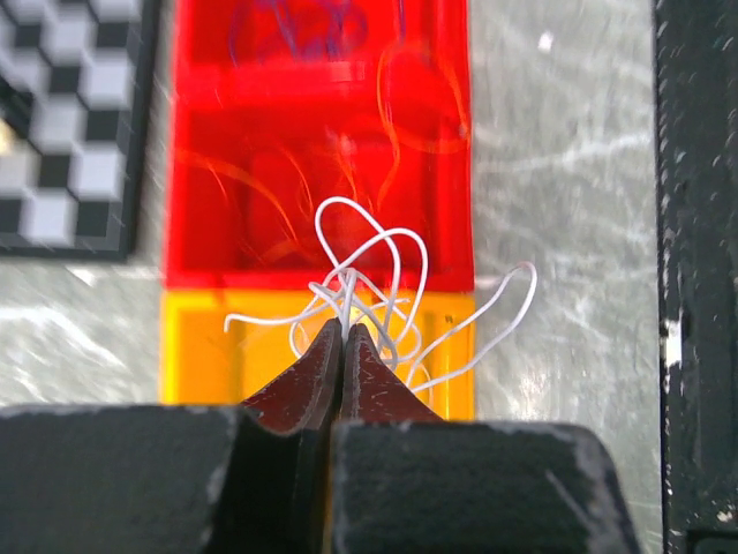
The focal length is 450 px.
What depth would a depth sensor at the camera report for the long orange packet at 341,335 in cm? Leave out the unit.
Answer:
Long orange packet not visible
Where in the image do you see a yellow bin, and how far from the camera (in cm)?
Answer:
206,346, 27.9 cm
